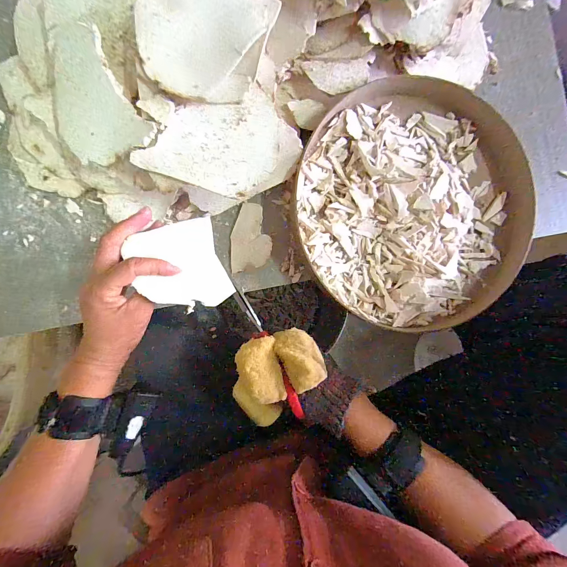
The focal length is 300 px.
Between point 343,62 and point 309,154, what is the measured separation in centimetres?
11.0

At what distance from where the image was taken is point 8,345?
0.68 meters

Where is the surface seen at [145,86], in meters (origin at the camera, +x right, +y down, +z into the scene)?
(-0.133, -0.190, 0.284)

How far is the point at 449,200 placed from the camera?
0.37m

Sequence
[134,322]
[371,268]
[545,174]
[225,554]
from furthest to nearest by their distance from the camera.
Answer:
1. [545,174]
2. [371,268]
3. [134,322]
4. [225,554]

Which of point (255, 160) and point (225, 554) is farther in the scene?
point (255, 160)

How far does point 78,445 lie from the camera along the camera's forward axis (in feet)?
0.90

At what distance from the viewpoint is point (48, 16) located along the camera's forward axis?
0.30 metres

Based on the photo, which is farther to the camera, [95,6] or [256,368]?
[95,6]

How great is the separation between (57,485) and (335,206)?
39.1 cm

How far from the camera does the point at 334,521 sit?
0.742ft

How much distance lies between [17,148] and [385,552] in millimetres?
540

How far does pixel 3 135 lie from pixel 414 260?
523 mm

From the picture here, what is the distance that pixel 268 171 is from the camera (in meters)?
0.30

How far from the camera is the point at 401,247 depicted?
371 millimetres

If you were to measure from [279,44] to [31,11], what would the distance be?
10.35 inches

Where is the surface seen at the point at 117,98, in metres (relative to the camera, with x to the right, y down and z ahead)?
(-0.162, -0.181, 0.288)

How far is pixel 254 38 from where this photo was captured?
0.28 m

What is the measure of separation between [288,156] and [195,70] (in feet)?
0.40

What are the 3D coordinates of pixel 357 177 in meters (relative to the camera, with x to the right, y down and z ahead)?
(0.092, -0.132, 0.368)

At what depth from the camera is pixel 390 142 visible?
0.38 m

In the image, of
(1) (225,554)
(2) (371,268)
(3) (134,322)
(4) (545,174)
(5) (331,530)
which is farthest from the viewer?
(4) (545,174)
